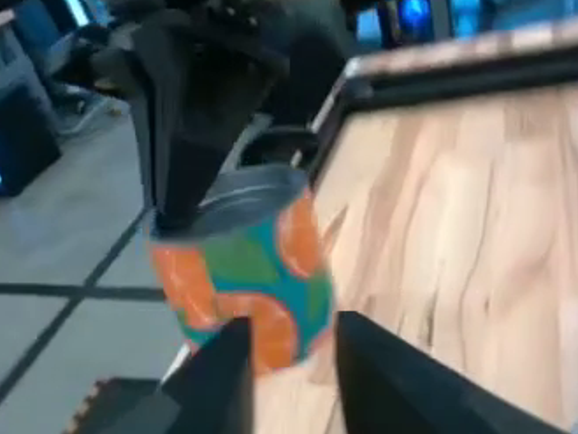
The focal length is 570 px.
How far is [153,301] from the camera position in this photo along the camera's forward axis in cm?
200.4

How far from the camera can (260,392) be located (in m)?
0.395

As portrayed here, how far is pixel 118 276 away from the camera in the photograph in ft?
7.253

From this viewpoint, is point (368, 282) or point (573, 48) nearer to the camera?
point (368, 282)

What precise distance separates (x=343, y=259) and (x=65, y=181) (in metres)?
3.038

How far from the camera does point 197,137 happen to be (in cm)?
22.2

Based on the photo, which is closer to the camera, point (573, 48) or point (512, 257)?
point (512, 257)

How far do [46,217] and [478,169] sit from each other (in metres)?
2.741

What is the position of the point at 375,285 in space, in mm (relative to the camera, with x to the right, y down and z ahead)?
(67, 55, 457)

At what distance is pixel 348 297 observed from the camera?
454mm

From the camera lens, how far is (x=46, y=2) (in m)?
4.160

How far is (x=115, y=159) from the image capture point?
3.275m

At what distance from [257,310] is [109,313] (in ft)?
6.455

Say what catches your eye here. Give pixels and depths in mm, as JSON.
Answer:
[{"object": "orange-and-teal can", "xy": [246, 276], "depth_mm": 184}]

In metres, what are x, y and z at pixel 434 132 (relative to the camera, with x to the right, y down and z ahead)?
(0.155, -0.090, 0.635)

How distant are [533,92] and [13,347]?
1.985 meters

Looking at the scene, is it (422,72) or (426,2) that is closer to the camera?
(422,72)

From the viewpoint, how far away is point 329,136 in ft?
2.194
